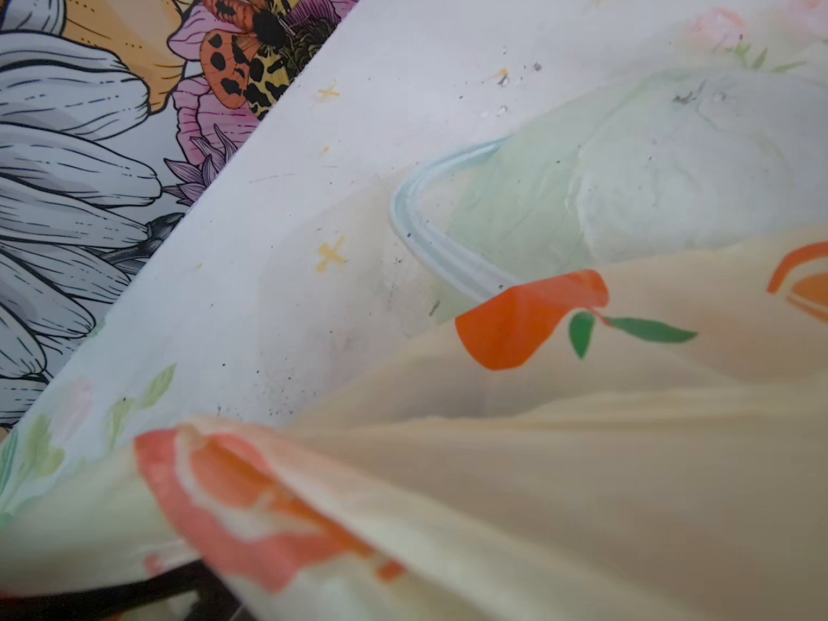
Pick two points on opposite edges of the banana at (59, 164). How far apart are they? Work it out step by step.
Actual size ≈ 4.1 cm
Edge pixels: (52, 191), (67, 134)
Size in the image = √((67 - 52)² + (191 - 134)²) = 59 px
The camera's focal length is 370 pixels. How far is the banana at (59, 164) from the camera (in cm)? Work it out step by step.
Distance = focal length × actual size / size in the image = 370 × 4.1 / 59 = 25.7 cm
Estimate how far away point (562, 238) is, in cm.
16.8
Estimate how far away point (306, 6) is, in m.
0.340
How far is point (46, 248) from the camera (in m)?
0.282
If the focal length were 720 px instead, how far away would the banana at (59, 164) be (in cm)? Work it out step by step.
Distance = focal length × actual size / size in the image = 720 × 4.1 / 59 = 50.0 cm
